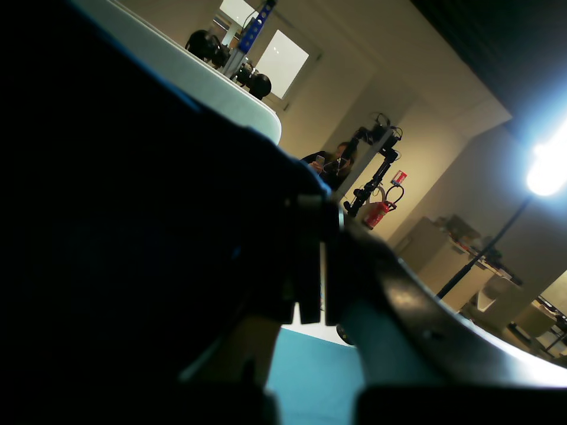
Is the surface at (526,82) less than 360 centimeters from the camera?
yes
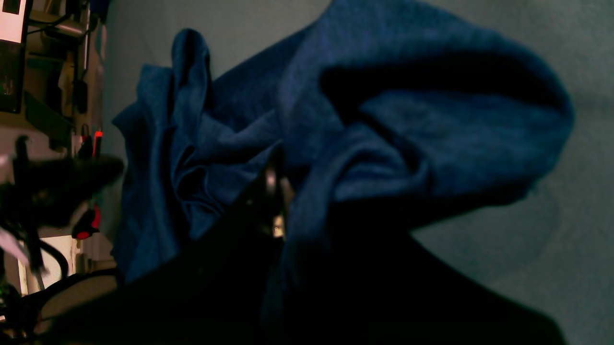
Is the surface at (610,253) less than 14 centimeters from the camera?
yes
